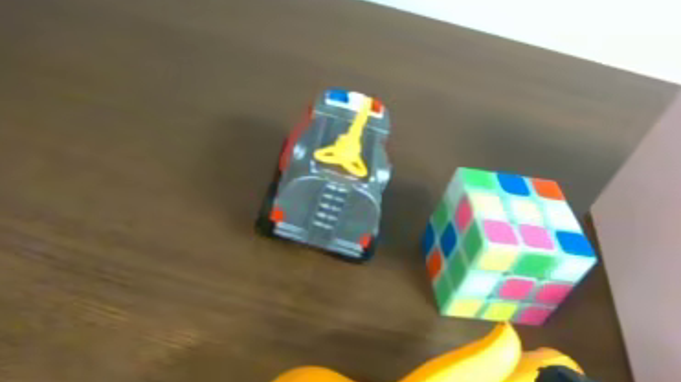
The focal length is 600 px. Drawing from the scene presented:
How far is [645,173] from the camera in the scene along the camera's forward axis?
0.369m

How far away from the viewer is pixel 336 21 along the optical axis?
55.5cm

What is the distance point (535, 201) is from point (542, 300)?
50 mm

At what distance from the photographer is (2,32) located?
409mm

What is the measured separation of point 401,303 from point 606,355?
11.1cm

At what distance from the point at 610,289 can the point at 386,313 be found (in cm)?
14.7

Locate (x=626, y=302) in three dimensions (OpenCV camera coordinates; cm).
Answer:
(15.3, 6.0, 34.8)

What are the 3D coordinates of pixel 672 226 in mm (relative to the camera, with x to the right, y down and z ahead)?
(167, 18, 329)

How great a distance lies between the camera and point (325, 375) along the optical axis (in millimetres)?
217

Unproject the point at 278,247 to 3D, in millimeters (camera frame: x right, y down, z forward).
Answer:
(-35, 31, 326)

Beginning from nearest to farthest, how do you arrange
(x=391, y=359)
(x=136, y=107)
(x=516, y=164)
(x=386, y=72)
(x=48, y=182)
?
1. (x=391, y=359)
2. (x=48, y=182)
3. (x=136, y=107)
4. (x=516, y=164)
5. (x=386, y=72)

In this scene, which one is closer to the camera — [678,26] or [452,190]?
[452,190]

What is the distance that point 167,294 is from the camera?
0.283 m

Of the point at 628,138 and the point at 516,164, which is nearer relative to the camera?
the point at 516,164

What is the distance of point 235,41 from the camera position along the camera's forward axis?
1.585ft

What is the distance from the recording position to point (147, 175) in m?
0.340

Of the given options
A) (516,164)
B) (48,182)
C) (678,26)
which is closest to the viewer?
(48,182)

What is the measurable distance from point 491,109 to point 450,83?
41 mm

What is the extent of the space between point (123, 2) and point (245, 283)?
0.308 m

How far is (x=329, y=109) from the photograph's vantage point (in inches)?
12.24

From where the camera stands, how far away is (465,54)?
570 mm

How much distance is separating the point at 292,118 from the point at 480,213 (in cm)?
16.9

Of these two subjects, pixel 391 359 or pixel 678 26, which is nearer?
pixel 391 359
